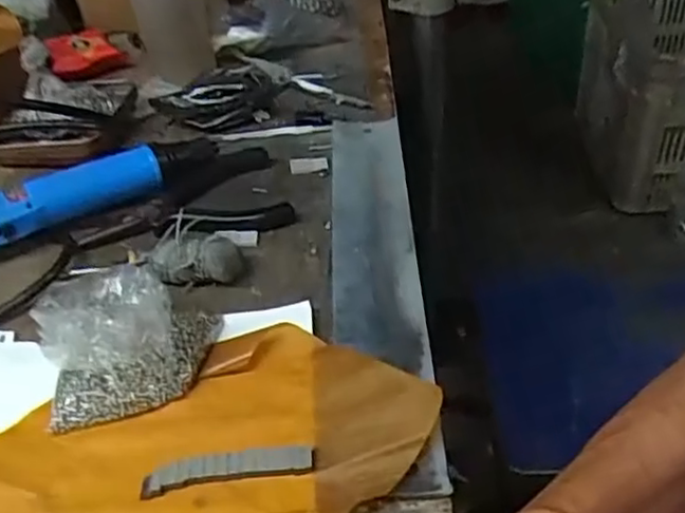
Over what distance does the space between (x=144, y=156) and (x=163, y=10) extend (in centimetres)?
24.9

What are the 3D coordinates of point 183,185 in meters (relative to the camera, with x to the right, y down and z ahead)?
(-0.119, -0.053, 0.529)

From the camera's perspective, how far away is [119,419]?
0.36 m

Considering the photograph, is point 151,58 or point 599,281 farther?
point 599,281

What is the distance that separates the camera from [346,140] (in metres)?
0.57

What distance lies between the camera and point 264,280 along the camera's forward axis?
443mm

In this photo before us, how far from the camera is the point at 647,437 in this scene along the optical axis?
0.31m

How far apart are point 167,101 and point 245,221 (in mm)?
185

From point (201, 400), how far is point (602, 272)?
43.04 inches

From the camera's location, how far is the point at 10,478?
0.34 meters

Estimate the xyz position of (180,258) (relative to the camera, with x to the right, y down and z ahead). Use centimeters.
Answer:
(-10.0, 0.1, 43.4)

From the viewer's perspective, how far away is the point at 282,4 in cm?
82.6

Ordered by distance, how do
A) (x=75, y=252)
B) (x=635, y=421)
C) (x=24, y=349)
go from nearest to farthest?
1. (x=635, y=421)
2. (x=24, y=349)
3. (x=75, y=252)

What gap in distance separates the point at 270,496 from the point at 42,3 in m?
0.67

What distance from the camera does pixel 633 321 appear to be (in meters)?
1.26

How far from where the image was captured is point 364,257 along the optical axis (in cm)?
44.3

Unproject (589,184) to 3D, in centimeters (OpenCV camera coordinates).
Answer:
(54.6, -16.0, 156.1)

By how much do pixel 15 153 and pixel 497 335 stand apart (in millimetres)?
831

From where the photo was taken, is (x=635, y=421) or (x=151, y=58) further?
(x=151, y=58)

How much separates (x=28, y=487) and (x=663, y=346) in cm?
116.8

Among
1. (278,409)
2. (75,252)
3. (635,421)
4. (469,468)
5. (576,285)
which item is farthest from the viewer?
(576,285)

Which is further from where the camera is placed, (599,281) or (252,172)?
(599,281)

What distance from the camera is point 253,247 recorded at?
1.551 ft
